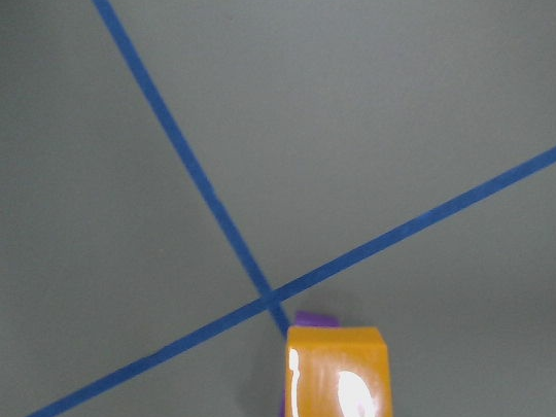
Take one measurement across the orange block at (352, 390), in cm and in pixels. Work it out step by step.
True size ≈ 3.1 cm
Edges: (286, 390), (390, 390)
Apparent size = 390 - 286 = 104 px
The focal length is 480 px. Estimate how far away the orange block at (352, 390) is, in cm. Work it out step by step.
Distance = focal length * true size / apparent size = 480 * 3.1 / 104 = 14.3 cm
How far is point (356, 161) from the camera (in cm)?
33.5
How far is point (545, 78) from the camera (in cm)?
32.5
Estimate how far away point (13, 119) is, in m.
0.34
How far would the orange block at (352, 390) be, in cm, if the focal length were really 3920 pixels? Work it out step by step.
Distance = focal length * true size / apparent size = 3920 * 3.1 / 104 = 116.8 cm
